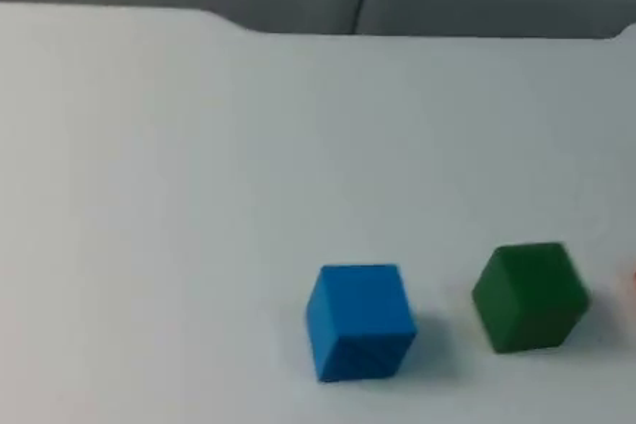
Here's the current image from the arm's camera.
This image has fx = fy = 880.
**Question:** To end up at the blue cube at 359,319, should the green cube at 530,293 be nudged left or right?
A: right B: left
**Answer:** B

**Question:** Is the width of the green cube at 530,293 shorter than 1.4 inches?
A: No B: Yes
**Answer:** A

